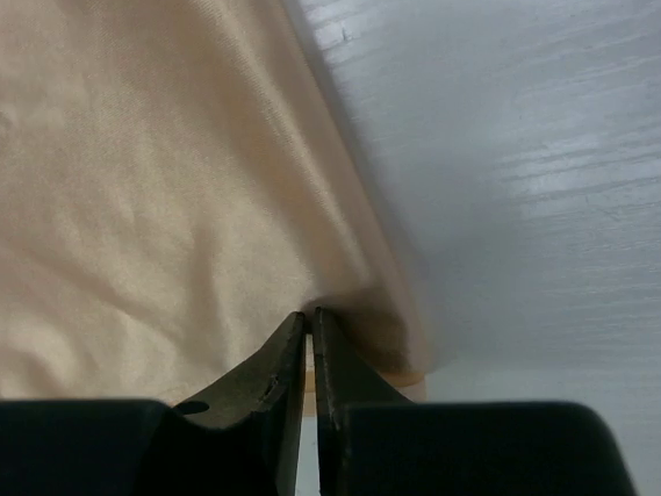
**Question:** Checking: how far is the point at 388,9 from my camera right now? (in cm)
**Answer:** About 11.0cm.

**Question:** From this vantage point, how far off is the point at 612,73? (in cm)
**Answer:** About 10.4cm.

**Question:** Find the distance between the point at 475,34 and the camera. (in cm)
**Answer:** About 10.8cm.

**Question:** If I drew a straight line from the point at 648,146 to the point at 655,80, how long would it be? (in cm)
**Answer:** About 1.5cm.

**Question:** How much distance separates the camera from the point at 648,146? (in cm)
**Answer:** About 10.8cm.

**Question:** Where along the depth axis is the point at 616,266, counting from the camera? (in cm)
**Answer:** About 12.0cm.

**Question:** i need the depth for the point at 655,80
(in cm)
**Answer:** About 10.3cm.

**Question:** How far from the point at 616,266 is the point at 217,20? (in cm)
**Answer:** About 12.1cm.

